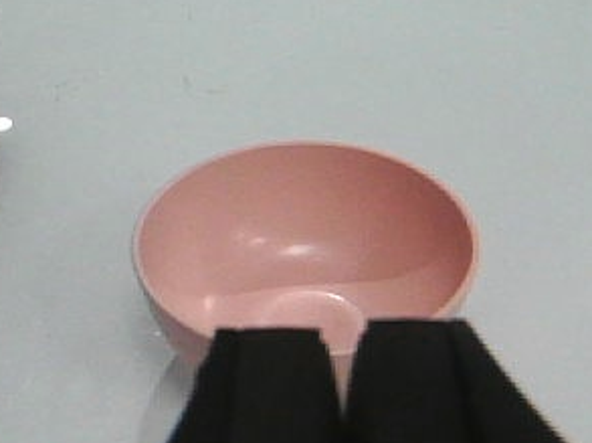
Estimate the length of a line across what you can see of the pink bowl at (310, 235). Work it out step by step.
True size ~ 13.2 cm
Opposite edges: (134, 249), (475, 259)
Size in pixels = sqrt((475 - 134)**2 + (259 - 249)**2) = 341 px
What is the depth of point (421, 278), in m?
0.423
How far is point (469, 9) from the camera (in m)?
0.708
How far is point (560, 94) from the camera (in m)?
0.605
